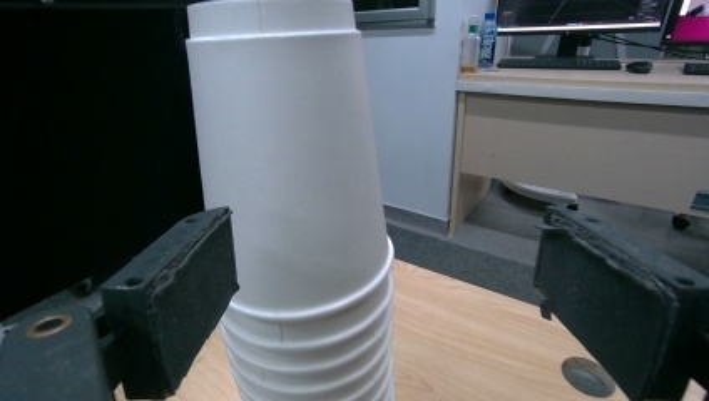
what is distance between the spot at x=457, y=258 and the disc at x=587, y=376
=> Approximately 3.9 ft.
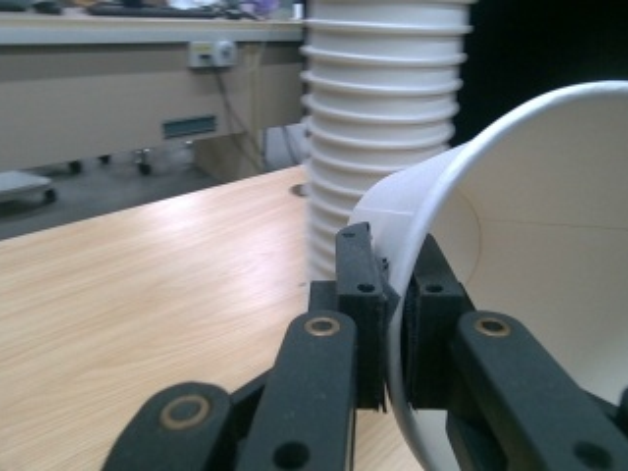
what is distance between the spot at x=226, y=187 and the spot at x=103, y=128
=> Approximately 3.4 ft.
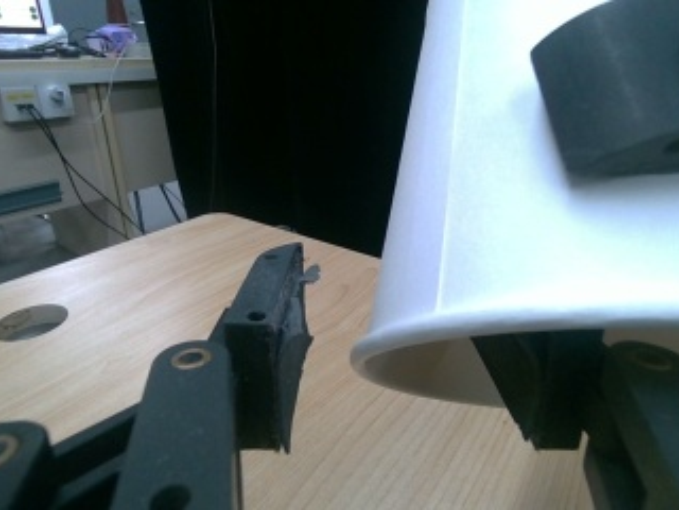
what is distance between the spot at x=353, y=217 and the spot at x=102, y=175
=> Approximately 2.5 ft.
